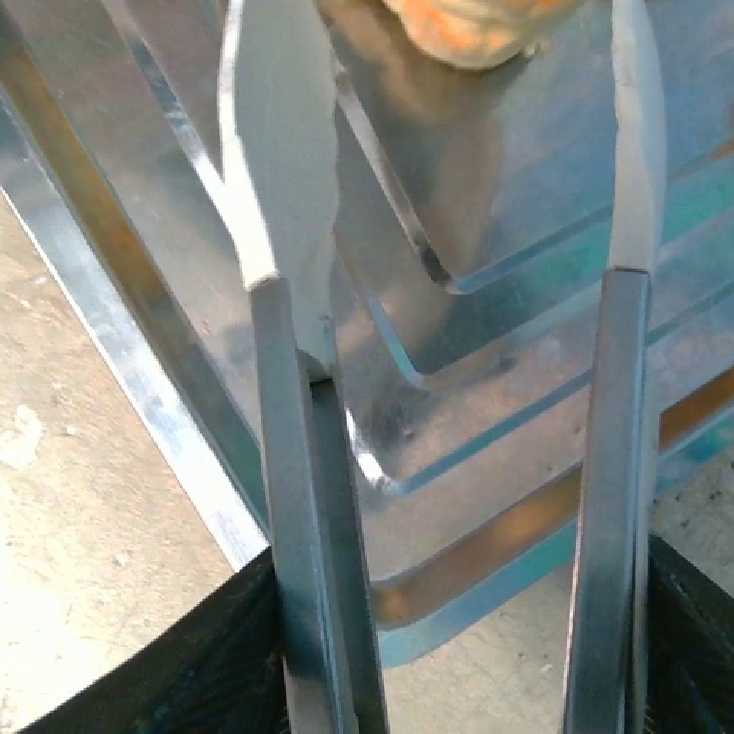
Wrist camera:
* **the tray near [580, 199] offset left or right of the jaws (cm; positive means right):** +3.6
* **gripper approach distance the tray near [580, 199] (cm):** 12.6
